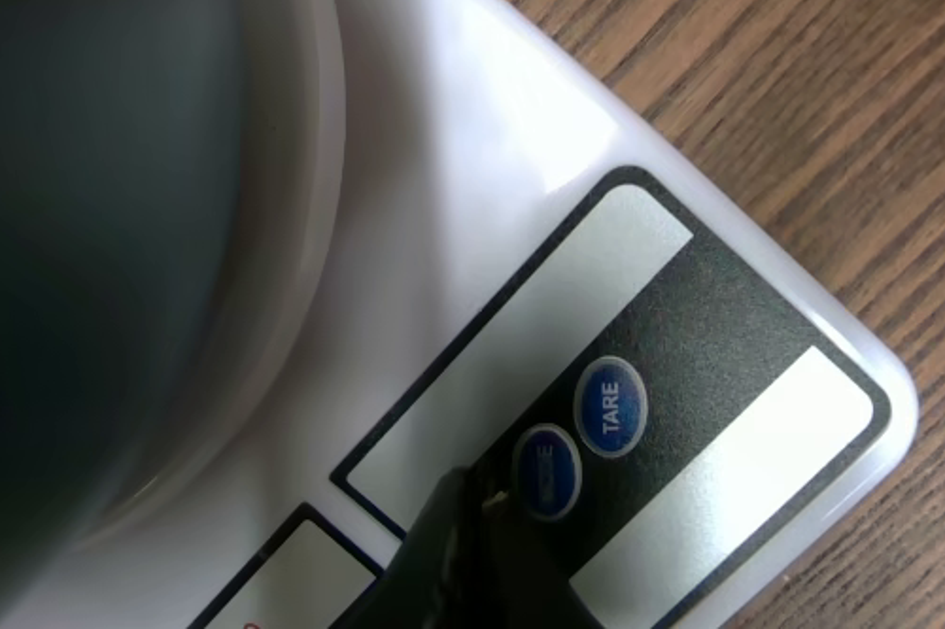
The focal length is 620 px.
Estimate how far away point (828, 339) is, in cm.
9.0
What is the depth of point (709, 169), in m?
0.11
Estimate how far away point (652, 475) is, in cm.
9.5
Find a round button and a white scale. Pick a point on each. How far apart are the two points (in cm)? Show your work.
Round button: pixel (609, 393), depth ≈ 9.4 cm
White scale: pixel (530, 259), depth ≈ 9.3 cm
Offset in the image plane ≈ 2.4 cm
Depth offset = 9.4 - 9.3 = 0.1 cm
Total distance = sqrt(offset in the image plane^2 + depth offset^2) = sqrt(2.4^2 + 0.1^2) = 2.4 cm
